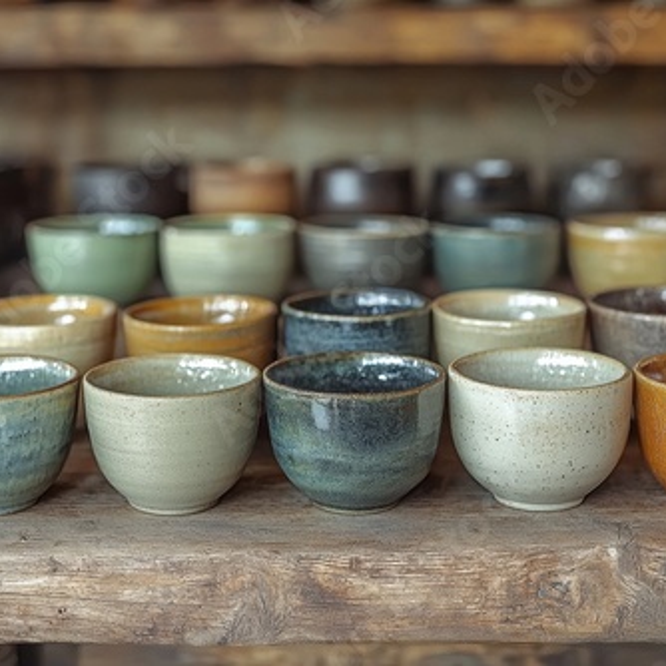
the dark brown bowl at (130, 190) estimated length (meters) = 0.09
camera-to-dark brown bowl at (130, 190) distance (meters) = 1.45
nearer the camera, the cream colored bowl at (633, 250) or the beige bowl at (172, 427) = beige bowl
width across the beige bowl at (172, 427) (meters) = 0.08
